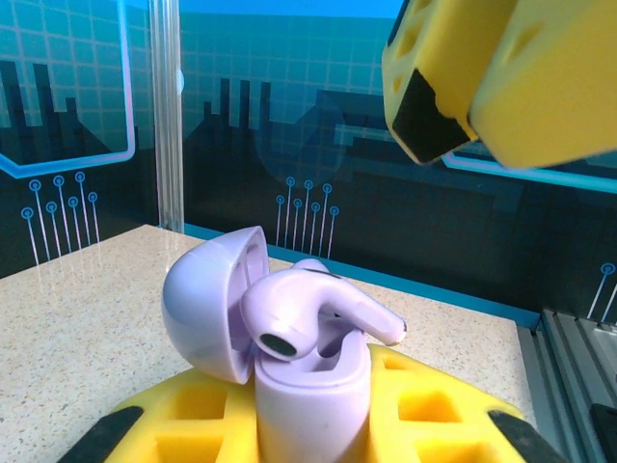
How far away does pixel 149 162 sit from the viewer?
2.478 ft

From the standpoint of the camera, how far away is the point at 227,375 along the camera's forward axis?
0.062m

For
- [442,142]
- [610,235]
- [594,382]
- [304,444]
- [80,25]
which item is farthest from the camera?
[80,25]

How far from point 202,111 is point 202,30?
0.143 m

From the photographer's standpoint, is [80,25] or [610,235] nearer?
[610,235]

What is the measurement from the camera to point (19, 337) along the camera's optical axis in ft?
1.400

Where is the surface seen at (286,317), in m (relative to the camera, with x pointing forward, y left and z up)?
(0.061, 0.004, -0.014)

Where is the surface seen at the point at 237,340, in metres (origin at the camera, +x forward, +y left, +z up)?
(0.062, 0.012, -0.018)

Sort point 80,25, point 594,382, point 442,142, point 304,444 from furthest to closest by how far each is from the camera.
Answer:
point 80,25 > point 594,382 > point 442,142 > point 304,444

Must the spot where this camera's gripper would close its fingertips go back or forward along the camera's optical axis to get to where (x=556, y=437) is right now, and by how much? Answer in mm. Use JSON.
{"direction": "forward", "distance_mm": 279}

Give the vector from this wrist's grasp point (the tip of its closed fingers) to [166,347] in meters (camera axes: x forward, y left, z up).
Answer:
(0.340, 0.166, -0.101)

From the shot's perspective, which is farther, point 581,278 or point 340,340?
point 581,278

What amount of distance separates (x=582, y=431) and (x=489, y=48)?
1.450 ft

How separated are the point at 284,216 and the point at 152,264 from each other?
255 mm

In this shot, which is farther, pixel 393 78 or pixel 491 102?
pixel 393 78

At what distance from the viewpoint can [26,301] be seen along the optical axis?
19.42 inches

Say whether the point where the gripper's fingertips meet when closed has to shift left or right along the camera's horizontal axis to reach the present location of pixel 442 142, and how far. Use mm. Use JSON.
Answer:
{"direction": "right", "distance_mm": 32}

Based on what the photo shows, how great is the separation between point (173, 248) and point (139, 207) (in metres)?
0.141

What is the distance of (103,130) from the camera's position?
646 millimetres

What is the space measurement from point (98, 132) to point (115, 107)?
5.5 centimetres

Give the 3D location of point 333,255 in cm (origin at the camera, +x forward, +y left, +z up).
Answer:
(71.7, -4.7, -4.6)

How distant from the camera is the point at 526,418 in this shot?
0.380 metres

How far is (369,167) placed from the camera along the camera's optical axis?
640mm

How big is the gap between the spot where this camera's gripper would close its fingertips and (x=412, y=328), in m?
0.455

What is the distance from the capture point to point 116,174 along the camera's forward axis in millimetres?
689

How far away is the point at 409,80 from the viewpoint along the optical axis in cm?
8.9

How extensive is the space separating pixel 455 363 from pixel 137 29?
73.9 centimetres
